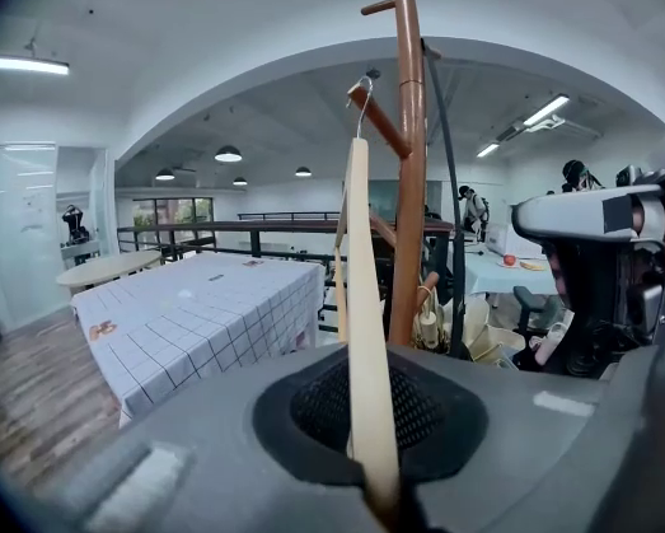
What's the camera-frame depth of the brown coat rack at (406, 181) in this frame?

0.19 meters.

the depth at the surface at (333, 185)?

5.58 meters.

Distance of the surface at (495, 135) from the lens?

3.05 meters.

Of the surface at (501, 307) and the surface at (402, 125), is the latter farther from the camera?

No.

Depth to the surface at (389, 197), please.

5.36 meters.

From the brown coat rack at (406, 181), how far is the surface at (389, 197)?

5.76 meters.

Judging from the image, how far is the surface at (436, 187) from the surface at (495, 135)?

2.17 meters.

